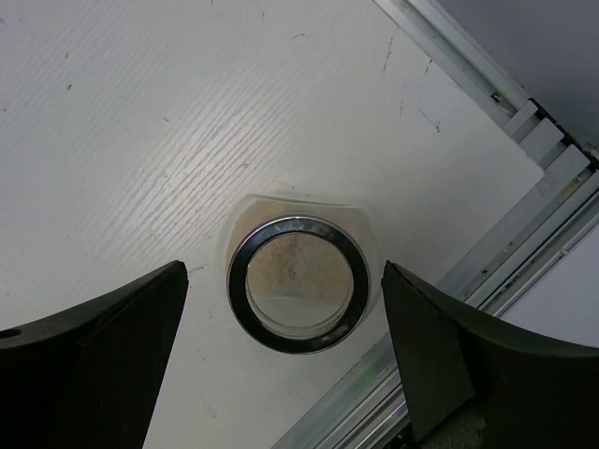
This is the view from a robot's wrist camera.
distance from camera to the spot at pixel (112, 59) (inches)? 10.3 in
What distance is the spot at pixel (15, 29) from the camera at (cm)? 25.9 cm
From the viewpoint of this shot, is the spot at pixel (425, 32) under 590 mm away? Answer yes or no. Yes
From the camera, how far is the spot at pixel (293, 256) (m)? 0.275 m
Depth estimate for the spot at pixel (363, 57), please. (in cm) 25.8 cm
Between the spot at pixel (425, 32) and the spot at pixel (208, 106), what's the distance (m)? 0.171 m
